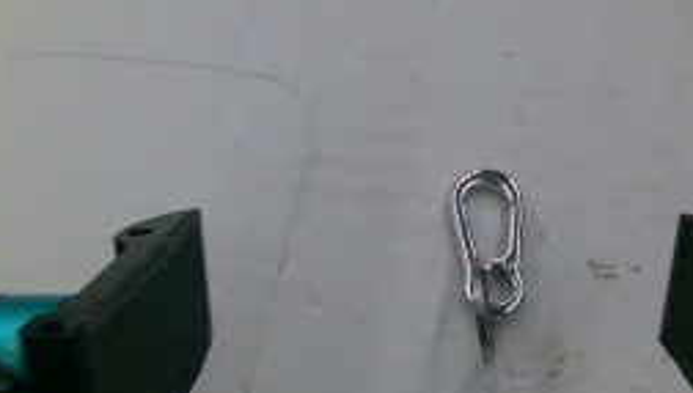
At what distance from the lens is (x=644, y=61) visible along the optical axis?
205 mm

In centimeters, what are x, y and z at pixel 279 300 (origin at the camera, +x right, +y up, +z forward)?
(-2.1, -3.3, 19.0)

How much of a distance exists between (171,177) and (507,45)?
5.09 inches

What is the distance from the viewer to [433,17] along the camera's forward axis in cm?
22.6

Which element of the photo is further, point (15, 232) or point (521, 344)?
point (15, 232)

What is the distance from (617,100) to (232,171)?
0.14 meters

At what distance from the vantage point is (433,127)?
0.678 feet

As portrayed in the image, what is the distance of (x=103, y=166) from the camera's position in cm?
22.0

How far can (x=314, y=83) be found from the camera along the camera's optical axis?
221mm

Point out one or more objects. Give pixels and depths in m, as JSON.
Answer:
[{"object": "carabiner", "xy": [488, 256], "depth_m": 0.186}]

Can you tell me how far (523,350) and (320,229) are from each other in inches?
2.92

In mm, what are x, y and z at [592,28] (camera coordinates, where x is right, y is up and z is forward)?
(90, 61, 214)

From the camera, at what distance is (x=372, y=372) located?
176 millimetres

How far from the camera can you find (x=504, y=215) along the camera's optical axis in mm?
190

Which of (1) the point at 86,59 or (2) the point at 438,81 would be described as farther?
(1) the point at 86,59

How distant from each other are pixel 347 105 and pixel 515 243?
0.252ft

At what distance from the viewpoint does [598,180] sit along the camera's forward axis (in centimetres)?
19.0

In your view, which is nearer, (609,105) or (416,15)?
(609,105)
